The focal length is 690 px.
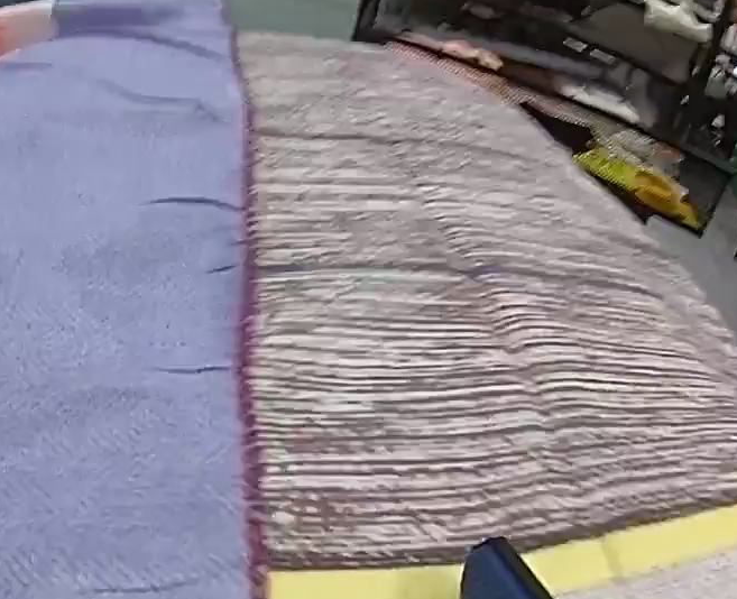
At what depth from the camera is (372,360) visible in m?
0.161

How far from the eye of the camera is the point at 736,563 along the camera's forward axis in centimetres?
13.4

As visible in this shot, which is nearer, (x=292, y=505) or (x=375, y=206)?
(x=292, y=505)

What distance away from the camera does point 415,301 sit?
183mm

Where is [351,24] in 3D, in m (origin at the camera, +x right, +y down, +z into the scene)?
(-0.009, -0.496, 1.186)

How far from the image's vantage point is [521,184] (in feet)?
0.837

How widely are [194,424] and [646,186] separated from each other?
0.421 metres

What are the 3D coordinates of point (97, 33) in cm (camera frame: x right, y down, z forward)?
(-13.0, -13.9, 31.3)

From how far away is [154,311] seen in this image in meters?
0.151

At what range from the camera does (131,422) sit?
12.2 cm

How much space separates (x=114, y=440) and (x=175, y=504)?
1.8cm

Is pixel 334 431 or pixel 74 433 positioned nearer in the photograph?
pixel 74 433

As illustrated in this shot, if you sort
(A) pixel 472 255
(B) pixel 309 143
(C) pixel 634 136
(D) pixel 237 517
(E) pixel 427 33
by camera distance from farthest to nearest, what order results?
(E) pixel 427 33
(C) pixel 634 136
(B) pixel 309 143
(A) pixel 472 255
(D) pixel 237 517

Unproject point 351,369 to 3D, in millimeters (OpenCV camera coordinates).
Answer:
(-4, 16, 156)

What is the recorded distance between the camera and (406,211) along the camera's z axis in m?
0.218

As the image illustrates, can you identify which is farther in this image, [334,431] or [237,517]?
[334,431]

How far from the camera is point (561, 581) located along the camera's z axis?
4.79 inches

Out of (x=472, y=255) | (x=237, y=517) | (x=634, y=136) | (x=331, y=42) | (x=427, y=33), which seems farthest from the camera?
(x=427, y=33)

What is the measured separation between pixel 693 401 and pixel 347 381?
0.106 m

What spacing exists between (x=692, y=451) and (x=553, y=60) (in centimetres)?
53.6

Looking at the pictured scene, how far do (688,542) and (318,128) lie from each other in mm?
185

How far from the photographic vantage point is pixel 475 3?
0.610 m

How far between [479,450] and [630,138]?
0.455m
